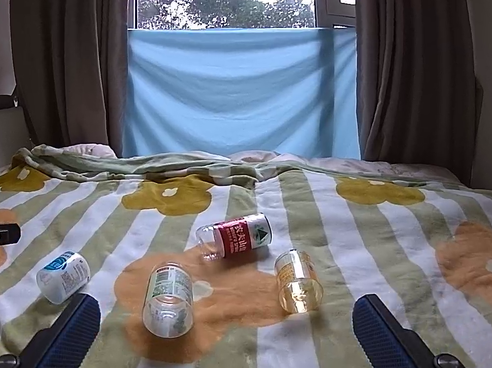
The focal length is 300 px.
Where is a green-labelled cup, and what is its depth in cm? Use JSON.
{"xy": [169, 293], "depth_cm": 33.6}
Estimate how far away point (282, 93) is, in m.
1.235
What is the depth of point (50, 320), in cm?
35.0
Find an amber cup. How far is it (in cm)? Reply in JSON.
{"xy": [298, 281], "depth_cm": 38.3}
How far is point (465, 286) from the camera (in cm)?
37.3
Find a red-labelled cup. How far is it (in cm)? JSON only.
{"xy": [238, 240], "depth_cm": 50.7}
